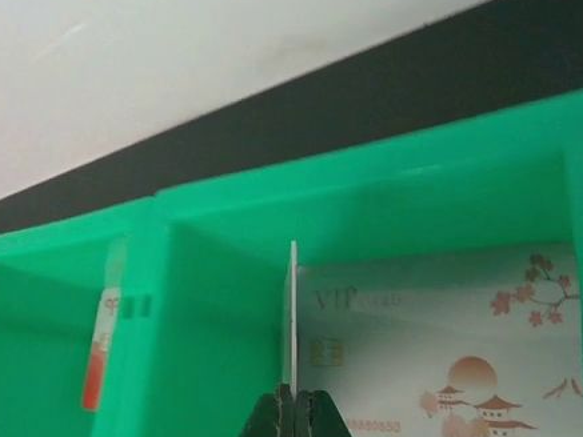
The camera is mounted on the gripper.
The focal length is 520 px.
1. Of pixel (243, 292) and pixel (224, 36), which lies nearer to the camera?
Pixel (243, 292)
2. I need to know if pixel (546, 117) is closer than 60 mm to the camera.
No
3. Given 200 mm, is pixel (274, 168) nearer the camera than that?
Yes
